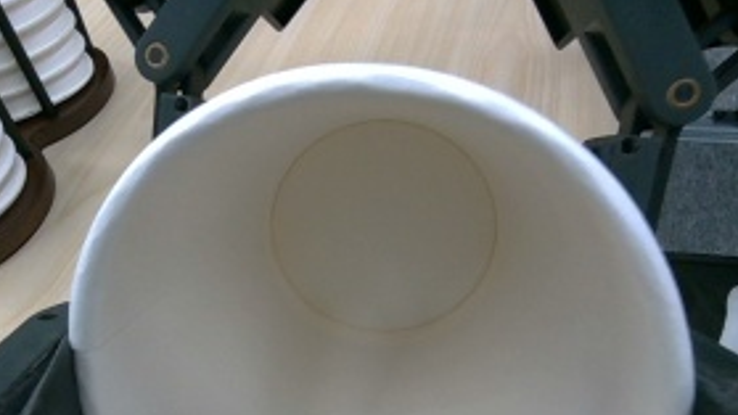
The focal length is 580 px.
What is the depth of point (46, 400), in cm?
6.8
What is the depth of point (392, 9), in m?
0.36
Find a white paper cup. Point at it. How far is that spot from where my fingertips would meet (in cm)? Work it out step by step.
Where the fingertips would meet: pixel (342, 321), depth ≈ 11.4 cm
White paper cup: pixel (382, 344), depth ≈ 11.6 cm
Ahead = object depth − fingertip depth = 11.6 − 11.4 = 0.2 cm
Right of the fingertips ≈ 0.8 cm
Down from the fingertips ≈ 0.5 cm
Distance = √(ahead² + right² + down²) = √(0.2² + 0.8² + 0.5²) = 1.0 cm
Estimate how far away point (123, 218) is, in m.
0.07
